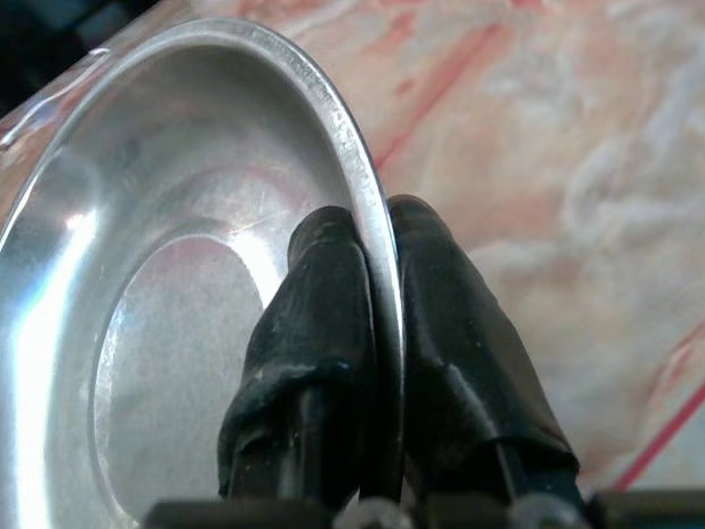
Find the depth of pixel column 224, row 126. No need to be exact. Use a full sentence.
From where the picture was taken, pixel column 224, row 126 is about 141 millimeters away.
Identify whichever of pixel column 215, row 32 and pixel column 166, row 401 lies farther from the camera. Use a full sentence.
For pixel column 215, row 32 versus pixel column 166, row 401, the deeper object is pixel column 166, row 401.
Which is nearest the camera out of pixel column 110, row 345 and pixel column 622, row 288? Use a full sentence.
Comparing pixel column 110, row 345 and pixel column 622, row 288, the smaller distance from the camera belongs to pixel column 622, row 288.
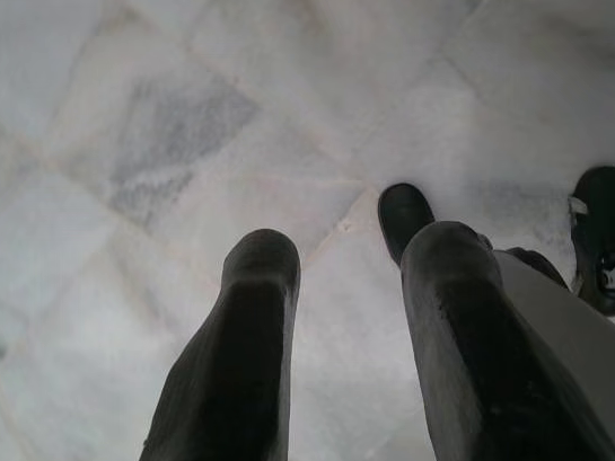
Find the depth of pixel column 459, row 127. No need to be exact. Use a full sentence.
From where the picture was taken, pixel column 459, row 127 is about 576 millimeters away.
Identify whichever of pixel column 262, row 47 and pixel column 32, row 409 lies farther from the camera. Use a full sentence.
For pixel column 262, row 47 versus pixel column 32, row 409, the deeper object is pixel column 32, row 409.
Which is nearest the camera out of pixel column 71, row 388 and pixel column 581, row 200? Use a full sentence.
Comparing pixel column 71, row 388 and pixel column 581, row 200, the smaller distance from the camera belongs to pixel column 581, row 200.
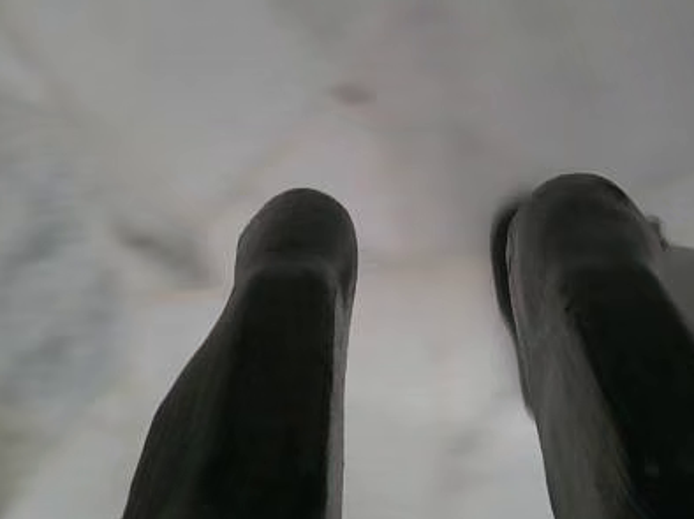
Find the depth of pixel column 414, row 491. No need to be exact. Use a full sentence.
From where the picture was taken, pixel column 414, row 491 is about 685 millimeters away.
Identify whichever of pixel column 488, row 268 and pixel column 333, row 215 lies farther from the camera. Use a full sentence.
For pixel column 488, row 268 versus pixel column 333, row 215, the deeper object is pixel column 488, row 268.
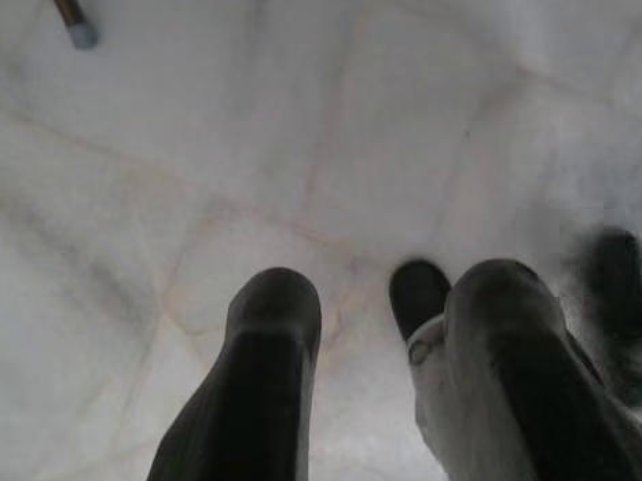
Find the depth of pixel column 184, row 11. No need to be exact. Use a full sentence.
From where the picture was taken, pixel column 184, row 11 is about 603 millimeters away.
